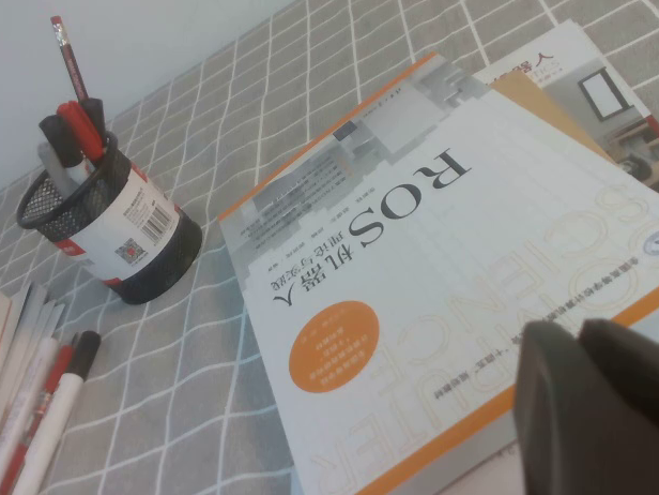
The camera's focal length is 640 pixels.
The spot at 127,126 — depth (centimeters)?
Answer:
76.8 cm
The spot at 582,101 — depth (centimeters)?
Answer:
37.6 cm
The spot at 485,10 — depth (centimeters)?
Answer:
51.4 cm
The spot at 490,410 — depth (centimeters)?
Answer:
23.9 cm
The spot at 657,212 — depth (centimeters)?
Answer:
25.3 cm
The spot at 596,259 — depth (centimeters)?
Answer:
25.5 cm
